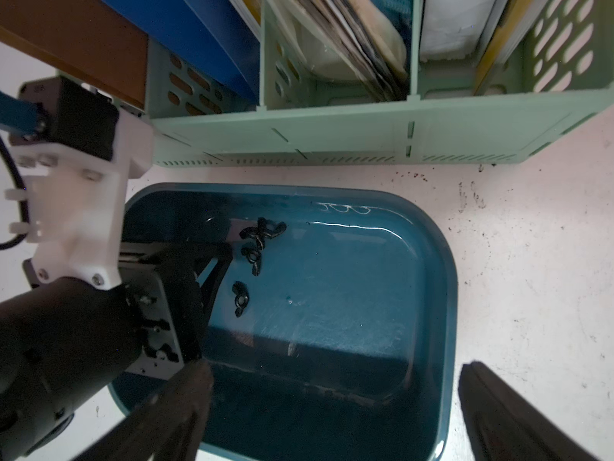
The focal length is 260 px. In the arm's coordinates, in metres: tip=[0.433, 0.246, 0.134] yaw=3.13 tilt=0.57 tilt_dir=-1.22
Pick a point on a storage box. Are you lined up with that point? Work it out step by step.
Storage box: pixel (447, 279)
Going straight down, the gripper lands at: (374, 307)
Offset right in the picture: about 0.046 m
Offset up in the picture: about 0.029 m
Picture right, in the arm's axes = (cos(yaw), sin(yaw)) = (cos(3.13), sin(3.13)) = (-1.000, 0.012)
Picture up, in the arm's axes = (-sin(yaw), cos(yaw)) = (-0.012, -1.000)
Move = offset right * picture right + offset up * picture up = 0.046 * (-1.000, 0.012) + 0.029 * (-0.012, -1.000) = (-0.046, -0.028) m
New position = tip + move = (0.433, 0.246) + (-0.046, -0.028) = (0.387, 0.218) m
Length of the move = sqrt((-0.046)^2 + (-0.028)^2) = 0.054 m
Lined up (within 0.02 m)? 0.054 >= 0.02, so no
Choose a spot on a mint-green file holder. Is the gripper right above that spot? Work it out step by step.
Mint-green file holder: pixel (343, 124)
Going straight down, the gripper lands at: (374, 307)
Offset right in the picture: about -0.009 m
Offset up in the picture: about 0.110 m
Picture right, in the arm's axes = (cos(yaw), sin(yaw)) = (cos(3.13), sin(3.13)) = (-1.000, 0.012)
Picture up, in the arm's axes = (-sin(yaw), cos(yaw)) = (-0.012, -1.000)
Move = offset right * picture right + offset up * picture up = -0.009 * (-1.000, 0.012) + 0.110 * (-0.012, -1.000) = (0.008, -0.110) m
New position = tip + move = (0.433, 0.246) + (0.008, -0.110) = (0.441, 0.136) m
Length of the move = sqrt(0.008^2 + (-0.110)^2) = 0.110 m
Lined up (within 0.02 m)? 0.110 >= 0.02, so no
